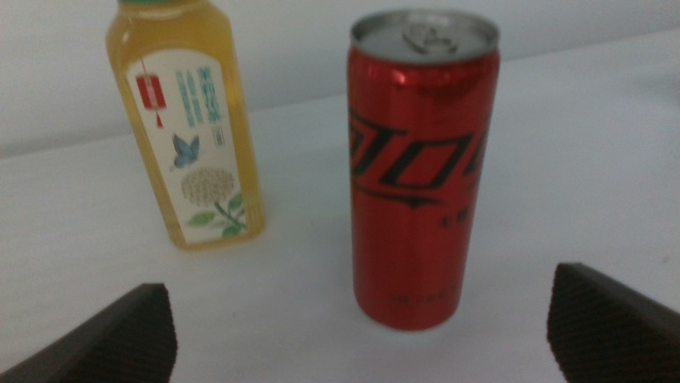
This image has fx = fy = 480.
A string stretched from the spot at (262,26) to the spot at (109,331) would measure 40.5 centimeters.
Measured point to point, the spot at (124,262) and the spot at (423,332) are 18.4 centimeters apart.
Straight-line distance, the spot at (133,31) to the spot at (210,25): 3.5 centimeters.
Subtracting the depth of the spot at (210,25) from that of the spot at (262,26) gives 22.0 centimeters.
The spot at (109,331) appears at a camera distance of 9.1 centimeters.
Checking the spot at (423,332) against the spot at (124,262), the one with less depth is the spot at (423,332).
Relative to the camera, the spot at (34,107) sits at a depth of 43.2 centimeters.
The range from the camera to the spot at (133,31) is 22.3 centimeters.
